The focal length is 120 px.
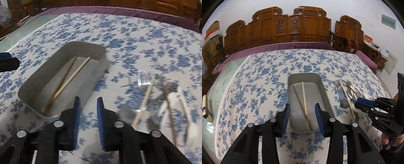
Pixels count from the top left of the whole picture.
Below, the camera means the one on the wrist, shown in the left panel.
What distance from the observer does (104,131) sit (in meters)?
0.079

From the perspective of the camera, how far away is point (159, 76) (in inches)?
10.88

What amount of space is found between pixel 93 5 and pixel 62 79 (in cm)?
125.0

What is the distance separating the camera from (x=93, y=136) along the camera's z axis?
0.200 metres

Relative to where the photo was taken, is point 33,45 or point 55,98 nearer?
point 55,98

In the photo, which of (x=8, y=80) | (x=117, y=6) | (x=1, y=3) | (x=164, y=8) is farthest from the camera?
(x=1, y=3)

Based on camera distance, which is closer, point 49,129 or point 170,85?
point 49,129

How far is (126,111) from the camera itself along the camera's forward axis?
0.227m

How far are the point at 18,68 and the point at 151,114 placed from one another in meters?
0.415

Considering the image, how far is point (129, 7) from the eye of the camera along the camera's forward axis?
1.033 m

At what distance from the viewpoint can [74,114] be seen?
9.3 centimetres

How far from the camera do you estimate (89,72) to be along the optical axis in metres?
0.302

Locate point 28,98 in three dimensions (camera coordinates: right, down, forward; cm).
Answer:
(-16.2, 4.0, 23.6)

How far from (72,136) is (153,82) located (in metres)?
0.242

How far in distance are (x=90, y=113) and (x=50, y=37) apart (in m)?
0.405

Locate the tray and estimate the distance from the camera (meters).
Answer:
[83,44], 0.310 meters

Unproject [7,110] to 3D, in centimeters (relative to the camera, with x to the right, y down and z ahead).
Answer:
(-23.7, 8.1, 23.6)

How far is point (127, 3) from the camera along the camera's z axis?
40.22 inches
